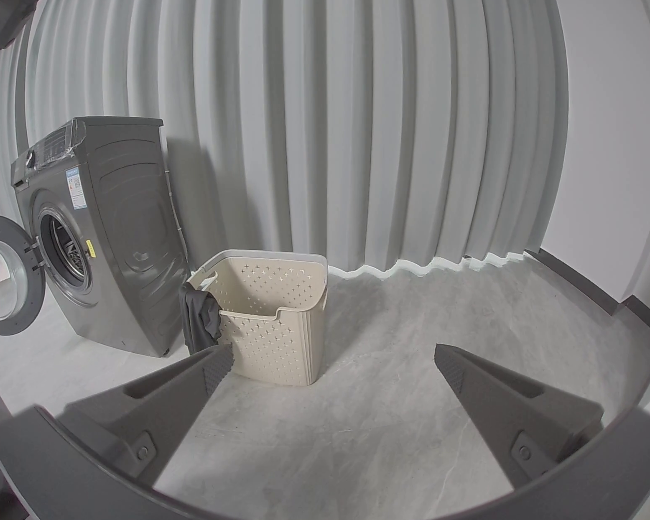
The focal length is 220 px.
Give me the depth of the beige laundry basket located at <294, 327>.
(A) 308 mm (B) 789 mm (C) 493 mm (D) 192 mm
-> C
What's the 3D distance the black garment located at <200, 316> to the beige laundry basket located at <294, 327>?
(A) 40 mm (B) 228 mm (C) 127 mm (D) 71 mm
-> B
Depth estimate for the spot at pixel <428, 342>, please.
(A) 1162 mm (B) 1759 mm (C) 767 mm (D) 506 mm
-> C
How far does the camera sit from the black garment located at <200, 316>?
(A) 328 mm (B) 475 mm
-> B
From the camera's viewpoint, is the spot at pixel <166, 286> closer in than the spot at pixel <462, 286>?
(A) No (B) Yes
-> B
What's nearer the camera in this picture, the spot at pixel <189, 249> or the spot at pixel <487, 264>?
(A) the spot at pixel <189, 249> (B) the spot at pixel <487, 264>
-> A
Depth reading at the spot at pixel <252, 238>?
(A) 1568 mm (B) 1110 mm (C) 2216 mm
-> B
